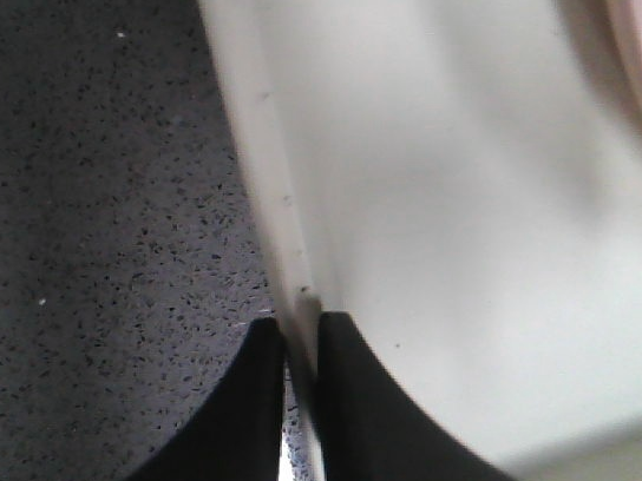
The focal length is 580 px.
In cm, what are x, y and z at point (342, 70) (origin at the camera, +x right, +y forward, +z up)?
(0.5, 13.7, 4.1)

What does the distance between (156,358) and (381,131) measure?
0.14 m

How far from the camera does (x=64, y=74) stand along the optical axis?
215 mm

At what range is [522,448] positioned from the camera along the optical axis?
16.3 cm

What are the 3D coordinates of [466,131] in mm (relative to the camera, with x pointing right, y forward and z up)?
(35, 143, 27)

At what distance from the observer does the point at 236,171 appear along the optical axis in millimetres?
228

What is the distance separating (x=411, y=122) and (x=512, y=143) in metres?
0.03

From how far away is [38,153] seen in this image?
21.8 centimetres

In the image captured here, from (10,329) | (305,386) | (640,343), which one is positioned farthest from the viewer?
(10,329)

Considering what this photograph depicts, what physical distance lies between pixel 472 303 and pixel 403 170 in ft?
0.12

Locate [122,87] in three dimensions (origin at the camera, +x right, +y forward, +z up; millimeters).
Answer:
(-77, 220, 59)

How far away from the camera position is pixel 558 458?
0.17 m

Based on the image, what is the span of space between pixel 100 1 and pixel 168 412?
0.16 m

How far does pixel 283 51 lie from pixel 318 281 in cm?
5.6

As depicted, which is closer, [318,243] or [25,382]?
[318,243]

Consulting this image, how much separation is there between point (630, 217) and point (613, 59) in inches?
1.66

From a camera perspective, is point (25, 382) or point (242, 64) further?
point (25, 382)

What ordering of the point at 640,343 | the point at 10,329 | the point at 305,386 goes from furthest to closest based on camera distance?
1. the point at 10,329
2. the point at 640,343
3. the point at 305,386

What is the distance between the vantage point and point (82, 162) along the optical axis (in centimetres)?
22.0

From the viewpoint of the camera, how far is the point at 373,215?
0.13 meters

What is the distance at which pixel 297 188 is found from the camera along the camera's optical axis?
141mm

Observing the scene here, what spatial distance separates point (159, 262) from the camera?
0.23 meters
